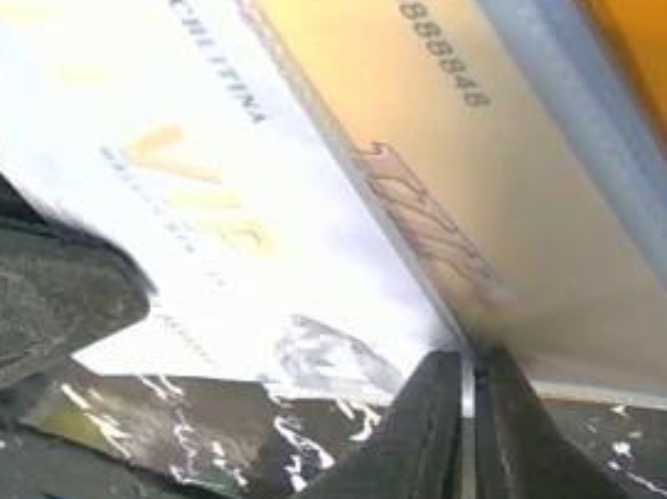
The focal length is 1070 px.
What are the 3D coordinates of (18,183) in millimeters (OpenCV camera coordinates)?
(-43, -9, 156)

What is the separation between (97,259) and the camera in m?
0.15

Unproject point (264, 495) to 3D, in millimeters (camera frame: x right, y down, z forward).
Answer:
(-17, 63, 282)

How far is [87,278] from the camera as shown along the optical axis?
0.15 metres

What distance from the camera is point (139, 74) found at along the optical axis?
0.393 feet

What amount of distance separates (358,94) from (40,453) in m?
0.30

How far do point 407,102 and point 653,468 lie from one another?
0.09m

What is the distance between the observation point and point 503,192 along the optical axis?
0.357ft

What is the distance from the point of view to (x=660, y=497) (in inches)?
6.89

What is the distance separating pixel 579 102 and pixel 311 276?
5.7 cm

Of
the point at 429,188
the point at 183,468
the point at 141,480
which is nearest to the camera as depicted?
the point at 429,188

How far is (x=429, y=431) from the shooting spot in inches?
4.25

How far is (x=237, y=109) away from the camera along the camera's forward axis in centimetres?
11.7

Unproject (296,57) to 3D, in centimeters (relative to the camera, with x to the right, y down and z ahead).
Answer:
(-0.3, -1.9, 10.5)

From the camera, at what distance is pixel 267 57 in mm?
107

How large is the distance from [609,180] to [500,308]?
3.1 centimetres

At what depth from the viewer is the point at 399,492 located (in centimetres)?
9.2

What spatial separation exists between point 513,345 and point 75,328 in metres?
0.06

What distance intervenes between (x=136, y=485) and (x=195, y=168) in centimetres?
24.1

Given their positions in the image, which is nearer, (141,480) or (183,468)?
(183,468)

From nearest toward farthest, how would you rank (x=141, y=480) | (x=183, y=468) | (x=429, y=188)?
(x=429, y=188), (x=183, y=468), (x=141, y=480)

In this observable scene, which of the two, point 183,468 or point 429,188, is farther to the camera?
point 183,468
